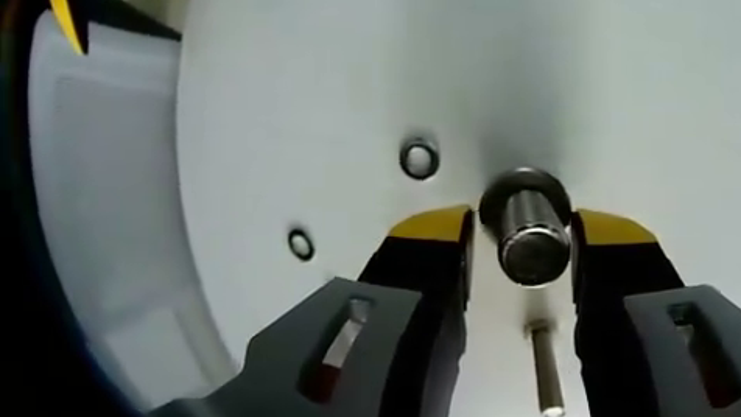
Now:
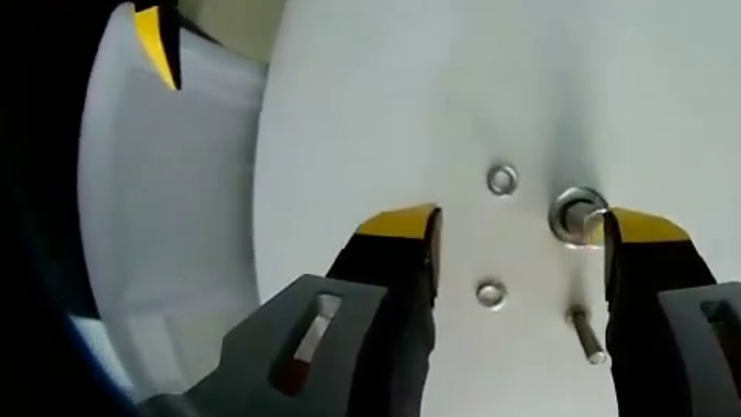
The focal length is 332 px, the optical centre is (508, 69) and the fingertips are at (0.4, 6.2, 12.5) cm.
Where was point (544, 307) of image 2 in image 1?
[503, 319]
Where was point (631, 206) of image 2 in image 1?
[597, 205]
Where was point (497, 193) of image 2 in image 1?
[415, 175]
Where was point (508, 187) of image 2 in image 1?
[430, 168]
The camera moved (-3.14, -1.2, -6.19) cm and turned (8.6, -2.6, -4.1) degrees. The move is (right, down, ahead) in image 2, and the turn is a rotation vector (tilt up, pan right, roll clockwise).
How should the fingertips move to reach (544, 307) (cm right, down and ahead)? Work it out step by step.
In image 1: (503, 319)
Lens distortion: noticeable, but triangulation still works here
With the camera's turn undone = (503, 319) rotated by (-8.6, 2.6, 4.1) degrees = (496, 407)
Disparity in y = 407 − 307 = 100 px
Pixels from centre = 407 − 69 = 338 px
Depth = (focal length × move down − pixels from centre × move ahead) / disparity = (332 × (-1.2) − 338 × (-6.19)) / 100 = (-398.4 − (-2092.22)) / 100 = 1693.82 / 100 = 16.9 cm
Right of the camera ≈ 2.2 cm
Down from the camera ≈ 15.0 cm
From the fingertips = (right, down, depth) − fingertips = (2.2, 15.0, 16.9) − (0.4, 6.2, 12.5) = (1.8, 8.8, 4.4) cm
Is that point where the fingertips would close? no
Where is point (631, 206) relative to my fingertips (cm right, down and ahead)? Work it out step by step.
In image 1: (597, 205)
Lens distortion: too large to triangulate
Depth ≈ 18.9 cm
Right of the camera ≈ 7.8 cm
Down from the camera ≈ 8.8 cm
From the fingertips = (right, down, depth) − fingertips = (7.8, 8.8, 18.9) − (0.4, 6.2, 12.5) = (7.4, 2.6, 6.4) cm
Is that point where the fingertips would close? no
